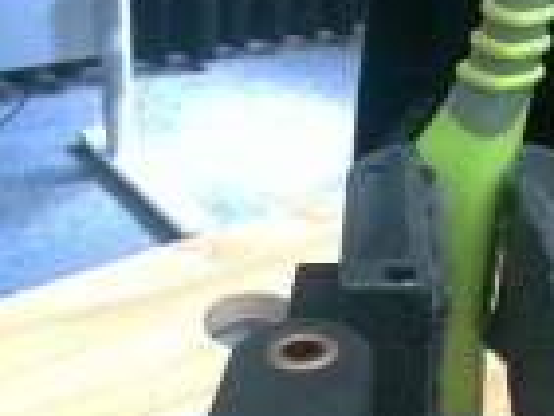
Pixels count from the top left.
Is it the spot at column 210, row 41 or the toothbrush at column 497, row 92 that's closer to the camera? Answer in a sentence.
In the comparison between the spot at column 210, row 41 and the toothbrush at column 497, row 92, the closer to the camera is the toothbrush at column 497, row 92.

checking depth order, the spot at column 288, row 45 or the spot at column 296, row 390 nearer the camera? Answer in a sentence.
Measured from the camera, the closer of the spot at column 288, row 45 and the spot at column 296, row 390 is the spot at column 296, row 390.

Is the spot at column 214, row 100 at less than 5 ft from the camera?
no

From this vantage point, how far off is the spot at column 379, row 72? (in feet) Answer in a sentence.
From where the picture was taken, the spot at column 379, row 72 is about 5.1 ft away.

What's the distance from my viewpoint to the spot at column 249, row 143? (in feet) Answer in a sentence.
The spot at column 249, row 143 appears at a camera distance of 6.7 ft.

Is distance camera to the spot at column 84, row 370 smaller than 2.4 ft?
yes

